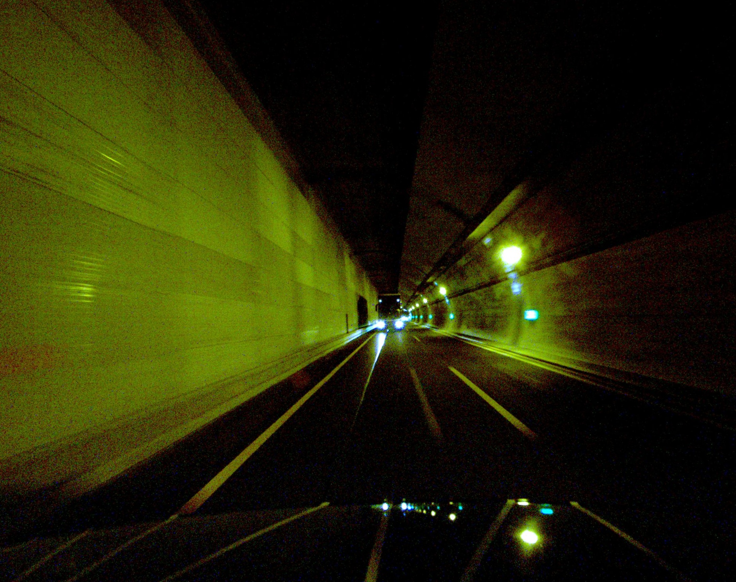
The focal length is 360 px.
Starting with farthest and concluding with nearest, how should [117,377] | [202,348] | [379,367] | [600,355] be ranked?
[379,367], [600,355], [202,348], [117,377]

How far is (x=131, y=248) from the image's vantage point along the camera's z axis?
220 inches

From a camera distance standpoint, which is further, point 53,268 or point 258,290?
point 258,290

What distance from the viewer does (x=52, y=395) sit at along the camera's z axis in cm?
409

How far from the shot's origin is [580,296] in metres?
10.4

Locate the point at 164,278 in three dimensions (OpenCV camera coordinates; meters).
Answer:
(-3.36, -0.19, 6.30)

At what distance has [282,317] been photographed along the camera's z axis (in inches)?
485

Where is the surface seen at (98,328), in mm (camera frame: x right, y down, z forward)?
(-3402, 491, 4785)

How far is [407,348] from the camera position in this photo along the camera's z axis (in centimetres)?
1789

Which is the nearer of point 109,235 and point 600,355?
point 109,235

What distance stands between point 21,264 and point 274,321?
770cm

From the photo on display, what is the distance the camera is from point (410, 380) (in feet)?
29.6

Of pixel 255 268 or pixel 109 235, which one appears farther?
pixel 255 268

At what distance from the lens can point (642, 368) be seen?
736 cm

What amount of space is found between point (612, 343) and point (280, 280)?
33.0 ft

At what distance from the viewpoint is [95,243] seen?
16.2 feet

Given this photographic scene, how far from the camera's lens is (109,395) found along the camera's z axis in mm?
4805

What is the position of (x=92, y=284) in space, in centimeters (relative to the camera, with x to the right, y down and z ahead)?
(-344, -6, 479)

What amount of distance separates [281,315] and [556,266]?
9254mm

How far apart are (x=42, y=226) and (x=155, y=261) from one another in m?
1.86

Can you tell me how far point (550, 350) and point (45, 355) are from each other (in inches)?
496

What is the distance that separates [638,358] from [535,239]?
5.58 meters

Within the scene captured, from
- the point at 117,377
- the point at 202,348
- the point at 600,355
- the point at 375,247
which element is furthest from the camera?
the point at 375,247
